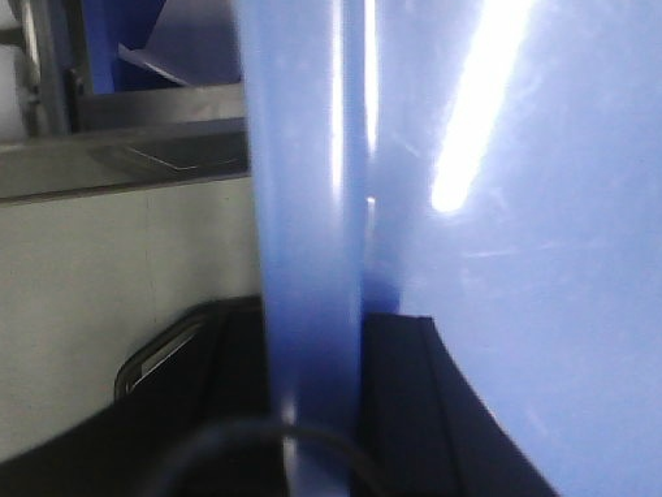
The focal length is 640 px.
[request] Is it the point at x=422, y=458 or the point at x=647, y=324 that's farther from the camera?
[reply] the point at x=647, y=324
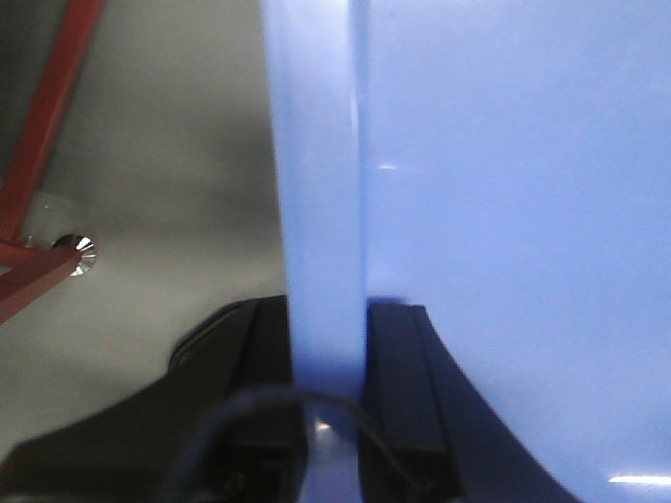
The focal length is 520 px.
[request] Is it the point at x=170, y=305 or the point at x=186, y=466 that's farther from the camera?
[reply] the point at x=170, y=305
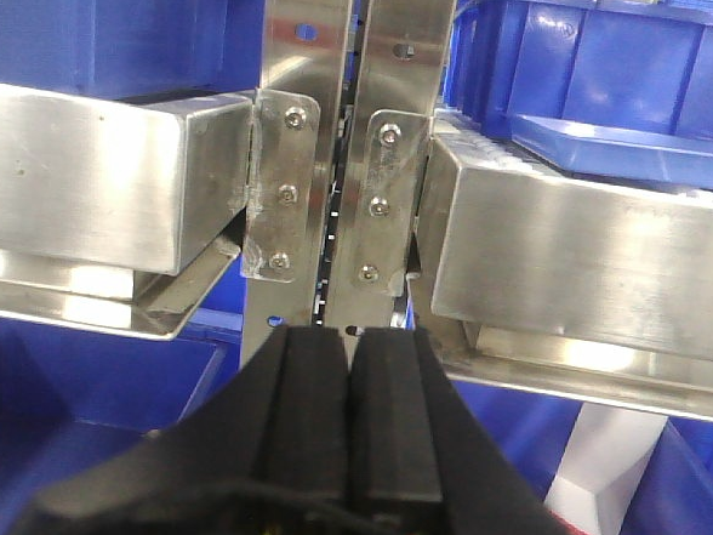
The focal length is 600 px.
[request] Is it the point at x=574, y=206 or the point at x=16, y=407 that's farther from the camera?
[reply] the point at x=16, y=407
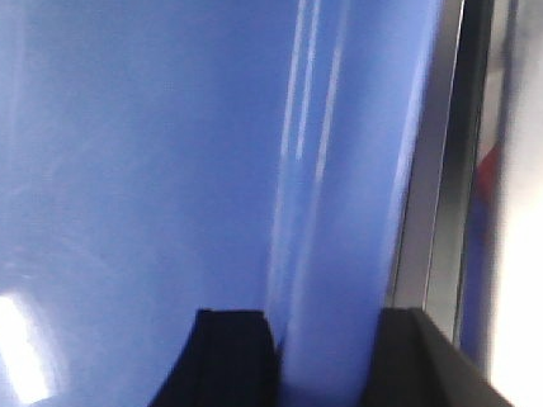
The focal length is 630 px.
[request] Is it the point at x=334, y=394 or the point at x=510, y=199 that's farther from the camera?
[reply] the point at x=510, y=199
